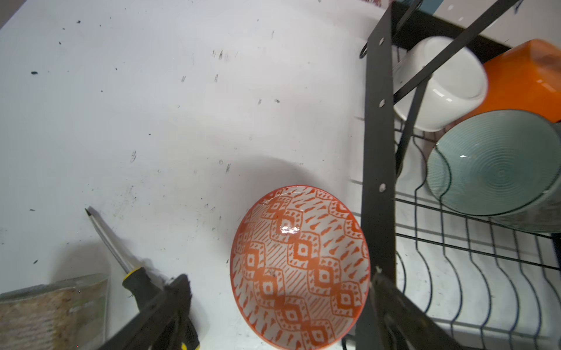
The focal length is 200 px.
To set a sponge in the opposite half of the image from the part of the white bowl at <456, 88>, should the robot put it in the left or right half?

Left

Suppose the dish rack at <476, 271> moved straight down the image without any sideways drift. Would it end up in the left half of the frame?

No

